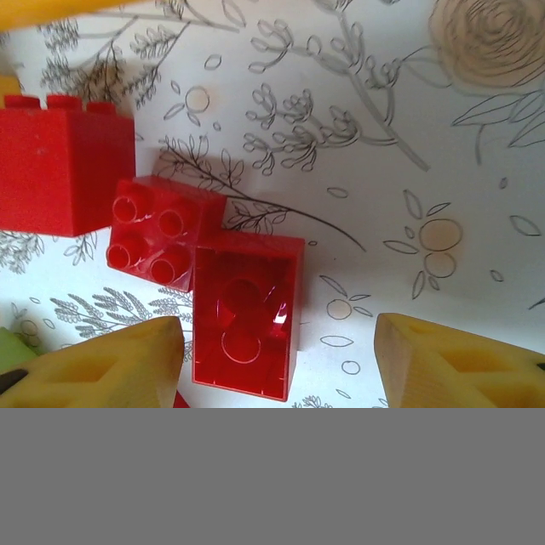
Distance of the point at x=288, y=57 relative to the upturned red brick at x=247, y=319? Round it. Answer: Approx. 3 in.
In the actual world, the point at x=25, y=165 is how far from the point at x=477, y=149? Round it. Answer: Approx. 5 in.
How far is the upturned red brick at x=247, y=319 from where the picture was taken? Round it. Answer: Approx. 4 in.
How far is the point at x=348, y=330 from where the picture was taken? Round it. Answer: Approx. 5 in.
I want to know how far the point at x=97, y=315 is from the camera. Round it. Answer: Approx. 6 in.
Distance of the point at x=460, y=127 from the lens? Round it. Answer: Approx. 4 in.
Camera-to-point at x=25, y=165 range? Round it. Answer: Approx. 4 in.
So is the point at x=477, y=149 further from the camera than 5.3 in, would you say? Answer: No.
